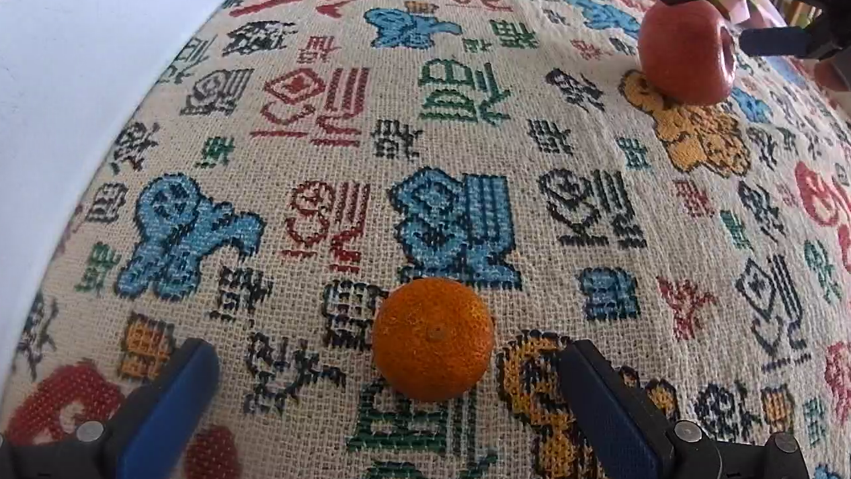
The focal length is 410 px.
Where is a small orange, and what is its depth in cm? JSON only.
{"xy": [434, 331], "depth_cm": 9.2}
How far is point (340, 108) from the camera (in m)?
0.178
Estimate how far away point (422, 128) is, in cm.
16.9
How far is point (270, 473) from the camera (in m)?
0.091
